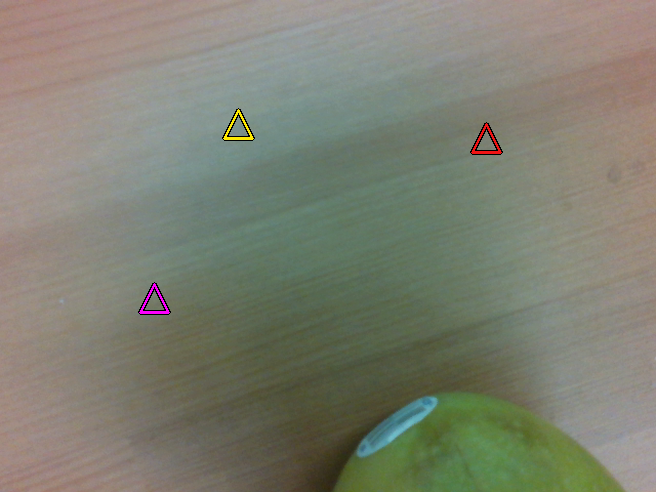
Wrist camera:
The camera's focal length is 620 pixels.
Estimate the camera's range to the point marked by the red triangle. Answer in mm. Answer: About 148 millimeters.
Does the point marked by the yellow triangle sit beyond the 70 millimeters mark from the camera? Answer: Yes.
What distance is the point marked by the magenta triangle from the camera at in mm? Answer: About 144 millimeters.
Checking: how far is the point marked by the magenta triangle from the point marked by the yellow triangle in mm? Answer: About 45 millimeters.
